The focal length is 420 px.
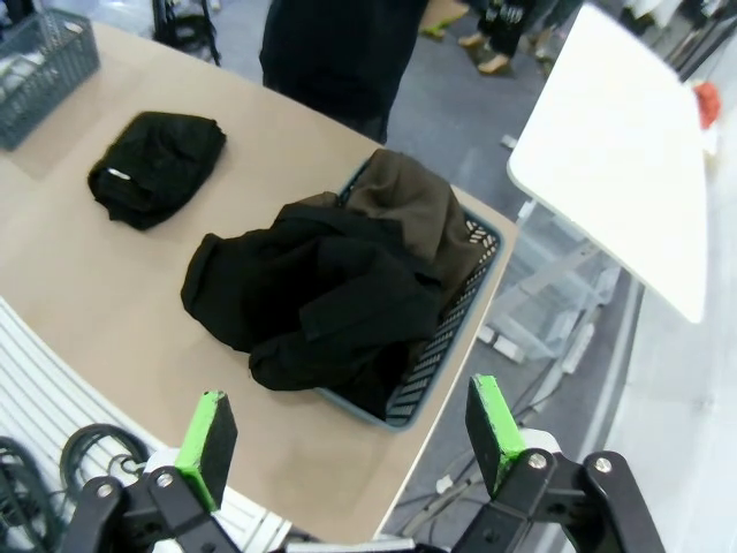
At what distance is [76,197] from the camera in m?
0.583

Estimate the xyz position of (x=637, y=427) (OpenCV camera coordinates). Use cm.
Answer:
(106.7, 57.4, 134.8)

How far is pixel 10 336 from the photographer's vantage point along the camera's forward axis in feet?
1.972

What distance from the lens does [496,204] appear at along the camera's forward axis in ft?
6.057

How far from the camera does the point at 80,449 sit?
56.2 centimetres

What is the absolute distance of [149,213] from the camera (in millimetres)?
562

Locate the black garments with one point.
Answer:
(312, 294)

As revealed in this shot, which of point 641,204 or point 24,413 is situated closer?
point 24,413

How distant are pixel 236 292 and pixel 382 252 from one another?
152mm

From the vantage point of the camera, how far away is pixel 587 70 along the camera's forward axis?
1.014 metres

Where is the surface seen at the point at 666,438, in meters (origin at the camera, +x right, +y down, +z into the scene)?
(1.068, 0.556, 1.155)

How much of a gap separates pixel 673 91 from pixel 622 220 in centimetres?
88.3

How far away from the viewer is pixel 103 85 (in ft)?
2.217

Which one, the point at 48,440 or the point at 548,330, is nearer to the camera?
the point at 48,440

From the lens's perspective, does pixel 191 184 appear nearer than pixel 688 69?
Yes

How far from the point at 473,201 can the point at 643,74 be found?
106.1 centimetres

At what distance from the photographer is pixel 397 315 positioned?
0.348 meters

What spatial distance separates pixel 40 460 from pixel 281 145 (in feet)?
2.376

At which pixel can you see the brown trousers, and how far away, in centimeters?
[409,207], 49.6 centimeters
